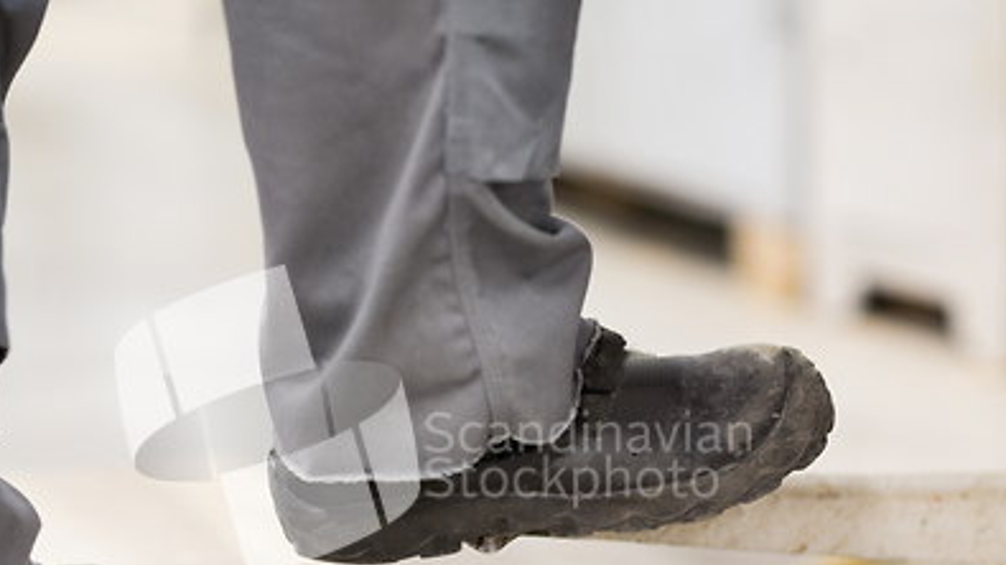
What would you say the width of the black leather work boot near (597, 459) is? 9.8 centimeters
What length does the black leather work boot near (597, 459) have? 29.8 centimeters
What's the physical length of the boot sole near (579, 512)? 28.7 centimeters
camera to the black leather work boot near (597, 459) distance pls 99.8 centimeters
